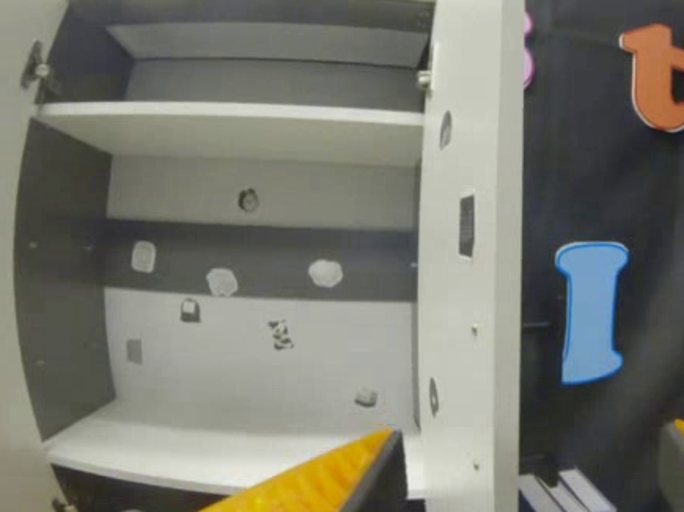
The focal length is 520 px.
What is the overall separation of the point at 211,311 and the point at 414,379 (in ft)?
1.129

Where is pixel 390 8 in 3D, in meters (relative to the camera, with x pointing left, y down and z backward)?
(-0.037, -0.329, -0.537)

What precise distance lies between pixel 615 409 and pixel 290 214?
688mm

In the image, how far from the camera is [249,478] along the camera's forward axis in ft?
1.877

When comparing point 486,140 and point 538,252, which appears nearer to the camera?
point 486,140

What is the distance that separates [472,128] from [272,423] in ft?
2.157

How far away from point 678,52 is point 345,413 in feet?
3.376

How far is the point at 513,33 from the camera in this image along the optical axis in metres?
0.248

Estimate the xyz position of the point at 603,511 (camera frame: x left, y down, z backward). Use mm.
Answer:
(-290, 377, -502)

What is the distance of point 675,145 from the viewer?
78.1cm

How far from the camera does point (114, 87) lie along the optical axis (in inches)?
28.71

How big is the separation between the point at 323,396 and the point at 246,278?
0.240 metres

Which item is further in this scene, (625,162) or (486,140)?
(625,162)

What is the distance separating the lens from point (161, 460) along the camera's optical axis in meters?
0.596

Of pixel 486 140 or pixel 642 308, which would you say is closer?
pixel 486 140

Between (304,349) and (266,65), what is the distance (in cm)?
51.6

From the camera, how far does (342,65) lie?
78.1 cm

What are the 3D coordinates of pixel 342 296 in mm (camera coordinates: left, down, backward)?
(2, 71, -799)

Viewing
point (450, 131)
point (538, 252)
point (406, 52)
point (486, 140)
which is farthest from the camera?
point (538, 252)

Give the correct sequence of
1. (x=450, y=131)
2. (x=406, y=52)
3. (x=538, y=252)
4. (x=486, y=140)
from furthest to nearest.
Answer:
(x=538, y=252) → (x=406, y=52) → (x=450, y=131) → (x=486, y=140)

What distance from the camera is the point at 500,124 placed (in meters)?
0.248

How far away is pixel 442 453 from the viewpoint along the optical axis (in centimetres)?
39.2

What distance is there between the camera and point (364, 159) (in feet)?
2.360
